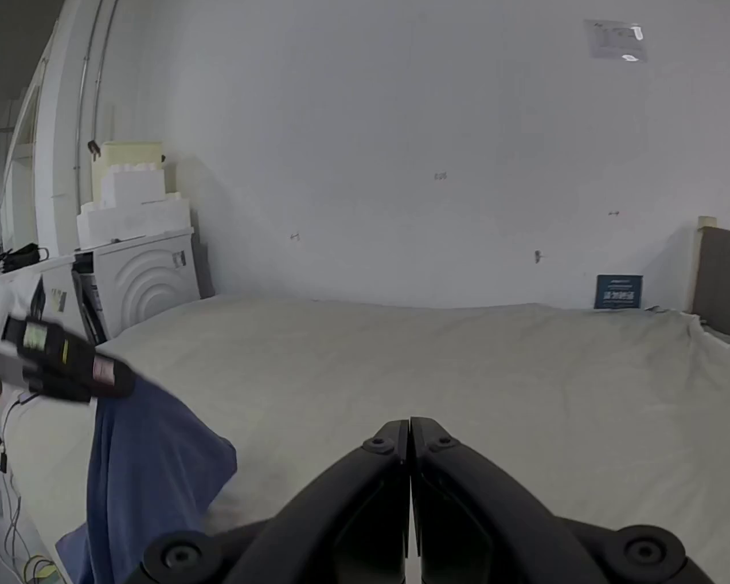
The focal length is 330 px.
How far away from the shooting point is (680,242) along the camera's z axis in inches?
29.62

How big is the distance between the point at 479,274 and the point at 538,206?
0.32 meters

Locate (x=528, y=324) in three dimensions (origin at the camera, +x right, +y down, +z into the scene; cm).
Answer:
(48.0, 9.9, 87.8)

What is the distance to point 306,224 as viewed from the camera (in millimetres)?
1361

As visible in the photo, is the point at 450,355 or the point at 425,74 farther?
the point at 425,74

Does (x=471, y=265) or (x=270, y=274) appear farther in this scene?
(x=270, y=274)

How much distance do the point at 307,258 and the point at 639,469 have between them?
1329mm

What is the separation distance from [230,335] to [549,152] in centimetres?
120.5

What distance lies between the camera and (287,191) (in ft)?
4.46

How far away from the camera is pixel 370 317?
1.07 meters

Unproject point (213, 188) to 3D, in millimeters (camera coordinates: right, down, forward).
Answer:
(-809, -528, 1555)

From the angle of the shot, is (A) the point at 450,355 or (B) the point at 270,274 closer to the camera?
(A) the point at 450,355

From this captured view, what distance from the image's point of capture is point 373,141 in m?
1.14

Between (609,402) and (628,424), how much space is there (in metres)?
0.07

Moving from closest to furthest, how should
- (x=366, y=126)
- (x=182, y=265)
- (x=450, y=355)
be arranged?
(x=450, y=355), (x=366, y=126), (x=182, y=265)

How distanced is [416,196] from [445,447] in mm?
1131

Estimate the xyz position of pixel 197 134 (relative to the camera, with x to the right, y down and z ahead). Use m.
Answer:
(-0.951, -0.840, 1.526)

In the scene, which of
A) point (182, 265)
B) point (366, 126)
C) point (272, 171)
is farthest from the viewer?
point (182, 265)

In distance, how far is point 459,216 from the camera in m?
1.09

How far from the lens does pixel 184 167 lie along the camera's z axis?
1621 mm

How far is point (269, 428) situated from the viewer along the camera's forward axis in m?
0.56

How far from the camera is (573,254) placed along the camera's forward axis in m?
0.95

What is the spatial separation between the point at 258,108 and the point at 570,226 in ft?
4.61
